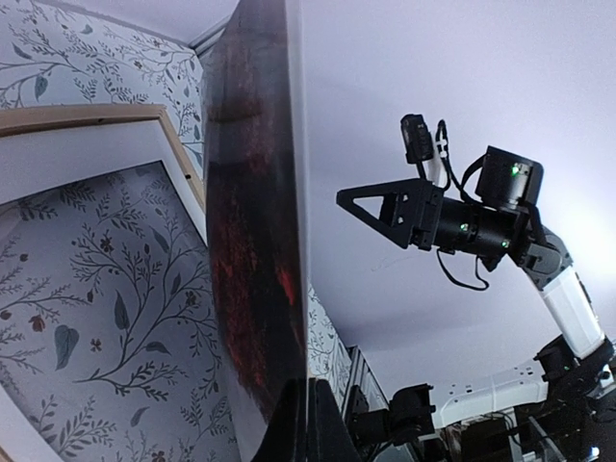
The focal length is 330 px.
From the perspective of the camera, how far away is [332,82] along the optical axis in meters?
0.568

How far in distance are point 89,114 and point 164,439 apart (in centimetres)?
28.8

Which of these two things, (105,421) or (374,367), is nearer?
(105,421)

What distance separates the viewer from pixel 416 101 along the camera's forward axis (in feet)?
1.773

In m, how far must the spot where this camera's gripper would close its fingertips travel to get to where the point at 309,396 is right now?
0.016

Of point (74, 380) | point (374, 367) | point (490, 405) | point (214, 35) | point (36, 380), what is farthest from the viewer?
point (374, 367)

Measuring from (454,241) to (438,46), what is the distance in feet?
1.292

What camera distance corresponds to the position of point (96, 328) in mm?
206

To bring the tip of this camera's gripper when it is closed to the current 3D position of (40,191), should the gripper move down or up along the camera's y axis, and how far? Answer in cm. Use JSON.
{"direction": "up", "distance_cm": 8.0}

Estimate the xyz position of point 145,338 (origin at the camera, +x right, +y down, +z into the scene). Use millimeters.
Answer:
(-135, 95, 245)

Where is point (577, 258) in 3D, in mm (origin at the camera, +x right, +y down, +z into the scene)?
(578, 68, 526)

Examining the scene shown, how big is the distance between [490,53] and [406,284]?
48.1cm

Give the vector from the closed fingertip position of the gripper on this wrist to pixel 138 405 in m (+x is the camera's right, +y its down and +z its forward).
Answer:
(-0.130, 0.088, 0.113)

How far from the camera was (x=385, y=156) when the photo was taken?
58.0 cm

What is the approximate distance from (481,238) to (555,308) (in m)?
0.162

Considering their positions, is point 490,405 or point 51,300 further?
point 490,405

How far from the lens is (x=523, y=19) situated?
441mm

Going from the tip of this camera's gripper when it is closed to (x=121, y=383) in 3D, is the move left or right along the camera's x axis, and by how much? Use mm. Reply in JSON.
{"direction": "left", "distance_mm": 140}

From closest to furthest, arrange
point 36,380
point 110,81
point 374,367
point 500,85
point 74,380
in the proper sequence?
1. point 36,380
2. point 74,380
3. point 110,81
4. point 500,85
5. point 374,367

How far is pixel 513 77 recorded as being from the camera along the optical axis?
480 mm

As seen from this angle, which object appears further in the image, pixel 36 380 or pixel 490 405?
pixel 490 405

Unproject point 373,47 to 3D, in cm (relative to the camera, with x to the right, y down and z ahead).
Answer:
(12.7, -32.8, 53.3)

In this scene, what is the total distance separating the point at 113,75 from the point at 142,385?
339 mm

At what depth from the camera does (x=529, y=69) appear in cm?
46.7

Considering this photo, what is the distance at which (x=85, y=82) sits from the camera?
0.274m

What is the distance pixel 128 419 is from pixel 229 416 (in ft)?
0.389

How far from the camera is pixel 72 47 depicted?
26.4cm
